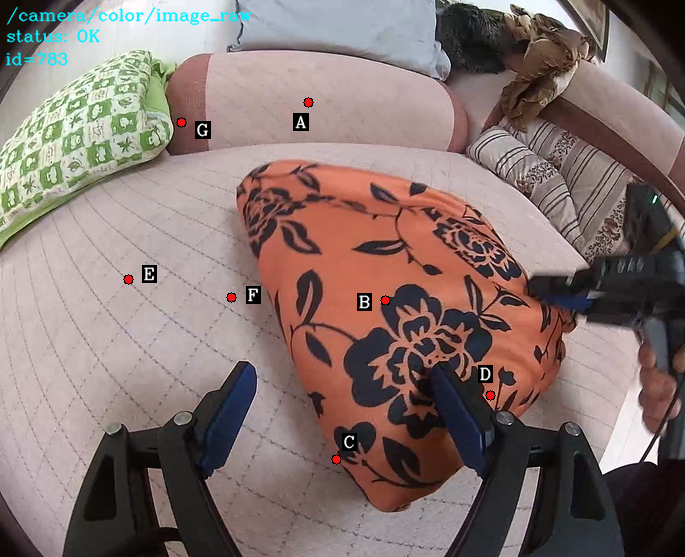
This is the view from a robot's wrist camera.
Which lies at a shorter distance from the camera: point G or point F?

point F

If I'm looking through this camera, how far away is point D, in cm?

10.9

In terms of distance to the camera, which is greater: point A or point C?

point A

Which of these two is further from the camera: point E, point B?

point E

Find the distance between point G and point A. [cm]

25.6

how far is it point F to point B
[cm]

12.3

